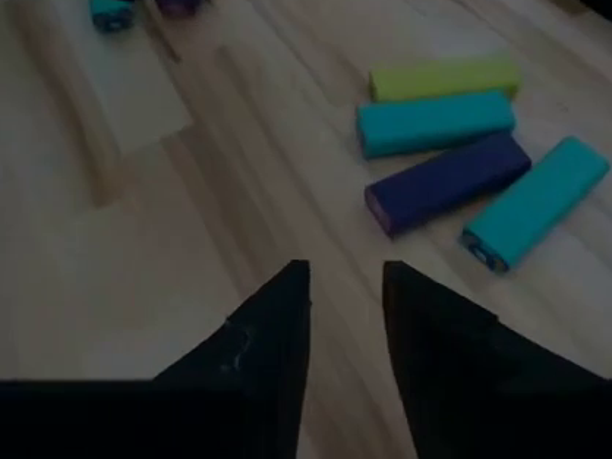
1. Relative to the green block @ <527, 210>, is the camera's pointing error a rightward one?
No.
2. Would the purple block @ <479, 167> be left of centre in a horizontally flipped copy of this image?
Yes.
